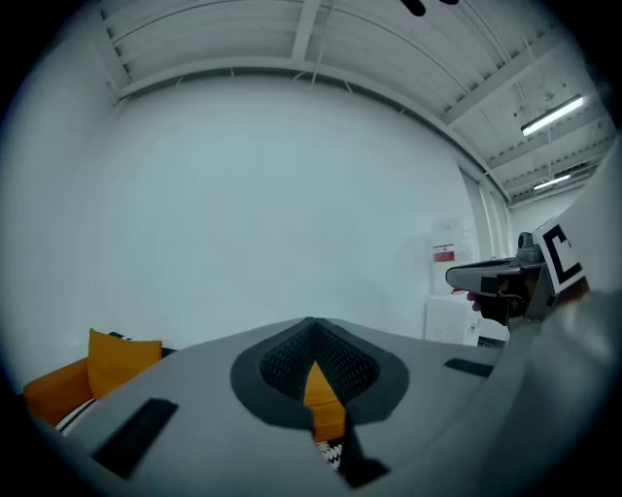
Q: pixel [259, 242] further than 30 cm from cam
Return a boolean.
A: true
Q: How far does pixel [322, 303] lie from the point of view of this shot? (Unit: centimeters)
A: about 66.9 cm
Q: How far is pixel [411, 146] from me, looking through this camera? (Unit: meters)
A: about 1.037 m
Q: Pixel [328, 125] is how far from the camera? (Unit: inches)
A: about 33.0 in
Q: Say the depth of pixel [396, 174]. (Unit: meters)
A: about 0.912 m
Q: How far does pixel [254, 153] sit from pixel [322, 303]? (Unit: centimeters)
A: about 86.3 cm
